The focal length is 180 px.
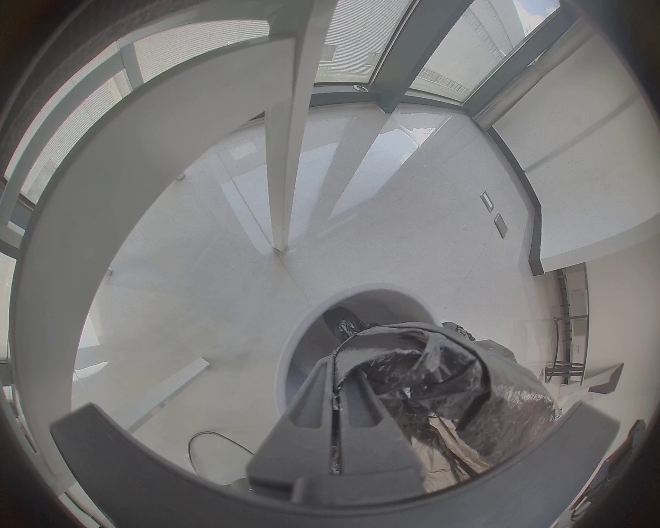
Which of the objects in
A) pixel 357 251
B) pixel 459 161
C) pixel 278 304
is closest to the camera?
pixel 278 304

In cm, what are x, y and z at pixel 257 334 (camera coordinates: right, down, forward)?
(-15.7, 15.4, 36.0)

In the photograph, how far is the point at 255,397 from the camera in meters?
0.32

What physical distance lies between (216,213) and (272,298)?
254mm

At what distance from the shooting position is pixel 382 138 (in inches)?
24.38

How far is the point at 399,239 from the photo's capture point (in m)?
0.52

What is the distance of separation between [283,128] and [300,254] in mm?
315

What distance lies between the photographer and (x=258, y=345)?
0.35 m

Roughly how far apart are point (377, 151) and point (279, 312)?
641 mm

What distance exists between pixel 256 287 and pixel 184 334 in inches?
8.07

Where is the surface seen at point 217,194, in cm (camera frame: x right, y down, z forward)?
(-29.1, -18.2, 39.9)

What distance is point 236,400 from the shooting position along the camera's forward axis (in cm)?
31.0

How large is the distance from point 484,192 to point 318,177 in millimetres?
1006

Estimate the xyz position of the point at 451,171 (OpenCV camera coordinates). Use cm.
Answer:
(61.1, -46.7, 72.0)

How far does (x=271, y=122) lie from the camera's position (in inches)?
4.86

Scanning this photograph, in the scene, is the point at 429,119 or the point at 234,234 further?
the point at 429,119

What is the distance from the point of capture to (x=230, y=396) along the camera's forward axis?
309 millimetres

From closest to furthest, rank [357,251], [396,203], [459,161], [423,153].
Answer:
[357,251] < [396,203] < [423,153] < [459,161]

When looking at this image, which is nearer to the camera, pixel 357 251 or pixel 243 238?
pixel 243 238

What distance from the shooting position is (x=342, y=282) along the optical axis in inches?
17.39

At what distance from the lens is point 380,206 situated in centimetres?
52.7

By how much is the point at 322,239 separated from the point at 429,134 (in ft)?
2.98

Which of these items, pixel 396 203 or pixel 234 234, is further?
pixel 396 203
